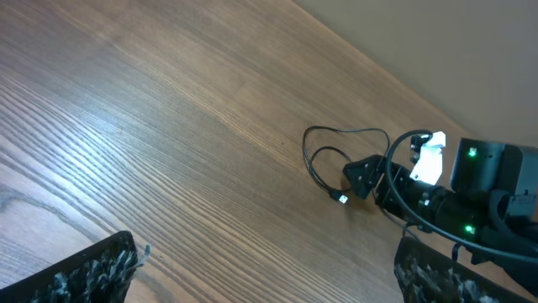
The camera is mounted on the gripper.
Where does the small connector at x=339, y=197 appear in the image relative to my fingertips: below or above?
The small connector at x=339, y=197 appears above the fingertips in the image.

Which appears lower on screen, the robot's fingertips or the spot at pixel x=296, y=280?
The spot at pixel x=296, y=280 is lower in the photo.

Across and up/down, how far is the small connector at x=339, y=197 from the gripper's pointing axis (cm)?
The gripper should go 11.9 cm right and 20.4 cm down.

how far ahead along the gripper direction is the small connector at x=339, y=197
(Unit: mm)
Around 315 mm forward.

